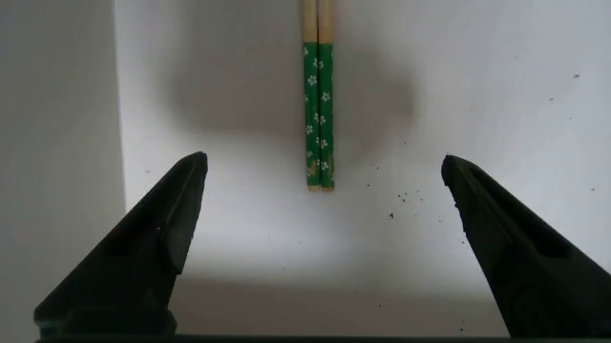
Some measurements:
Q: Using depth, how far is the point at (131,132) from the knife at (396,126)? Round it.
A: I can't spot any knife.
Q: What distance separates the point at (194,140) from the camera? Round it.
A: 16 centimetres
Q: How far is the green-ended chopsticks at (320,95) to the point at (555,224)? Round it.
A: 15 centimetres
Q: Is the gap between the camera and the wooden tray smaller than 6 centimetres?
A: I can't find the wooden tray in this picture.
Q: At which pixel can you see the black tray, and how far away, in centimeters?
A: I can't see the black tray here.
